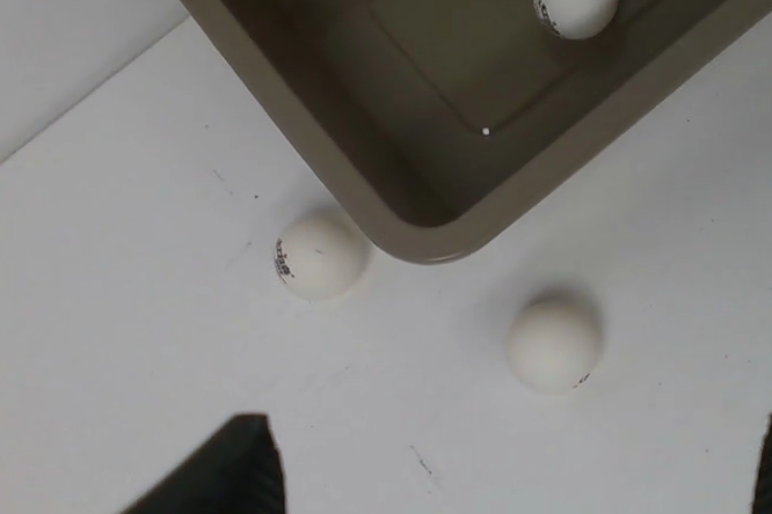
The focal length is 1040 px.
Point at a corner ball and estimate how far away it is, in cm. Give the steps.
Location: (320, 256)
Endpoints: (293, 221), (347, 290)
Span in the image = √((347 − 293)² + (290 − 221)²) = 88 px
Physical span ≈ 3.9 cm
Distance = focal length × physical span ÷ span in the image = 1040 × 3.9 ÷ 88 = 46.1 cm
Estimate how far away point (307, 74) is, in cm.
47.5
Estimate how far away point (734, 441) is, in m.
0.45
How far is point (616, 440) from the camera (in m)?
0.46
